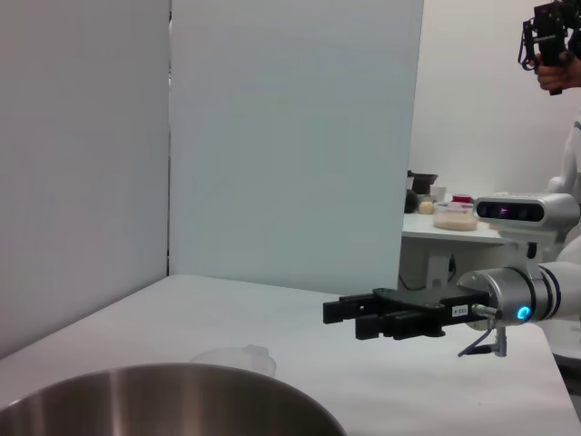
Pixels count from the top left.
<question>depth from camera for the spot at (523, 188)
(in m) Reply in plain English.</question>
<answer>The range from the camera to the spot at (523, 188) is 2.464 metres.</answer>
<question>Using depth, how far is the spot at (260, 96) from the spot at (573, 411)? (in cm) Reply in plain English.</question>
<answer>Measured in 3D, the distance from the spot at (260, 96) to the spot at (573, 411) is 60.6 centimetres.</answer>
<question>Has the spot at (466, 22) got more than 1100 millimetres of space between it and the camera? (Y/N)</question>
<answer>Y</answer>
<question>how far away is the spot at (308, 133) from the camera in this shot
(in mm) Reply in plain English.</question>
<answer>Measured from the camera, the spot at (308, 133) is 878 millimetres away.</answer>
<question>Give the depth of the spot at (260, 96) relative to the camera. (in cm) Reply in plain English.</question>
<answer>From where the picture was taken, the spot at (260, 96) is about 88.5 centimetres away.</answer>
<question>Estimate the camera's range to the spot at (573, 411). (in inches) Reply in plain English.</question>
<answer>Along the camera's viewing axis, the spot at (573, 411) is 21.6 inches out.</answer>
